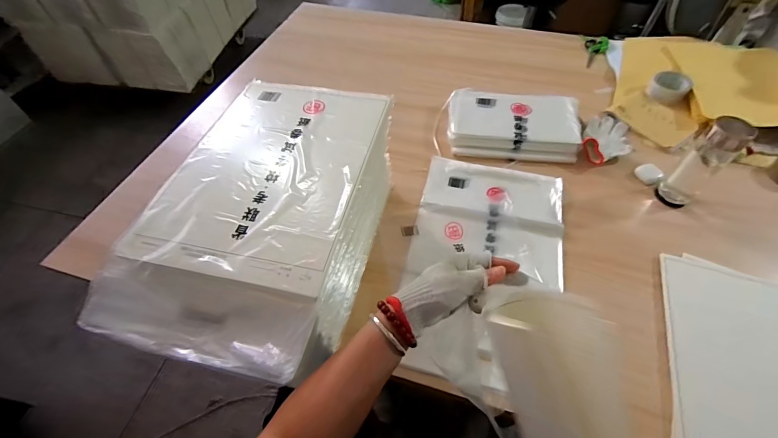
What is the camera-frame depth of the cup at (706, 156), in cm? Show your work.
Opposite edges: (743, 120), (662, 202)
Real size parallel to the image plane ≈ 22.4 cm
Apparent size = √((743 − 662)² + (202 − 120)²) = 115 px
Focal length ≈ 350 px
Depth = focal length × real size ÷ apparent size = 350 × 22.4 ÷ 115 = 68.2 cm
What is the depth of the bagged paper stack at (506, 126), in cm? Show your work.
Opposite edges: (448, 121), (581, 131)
Real size parallel to the image plane ≈ 33.2 cm
Apparent size = √((581 − 448)² + (131 − 121)²) = 133 px
Depth = focal length × real size ÷ apparent size = 350 × 33.2 ÷ 133 = 87.4 cm
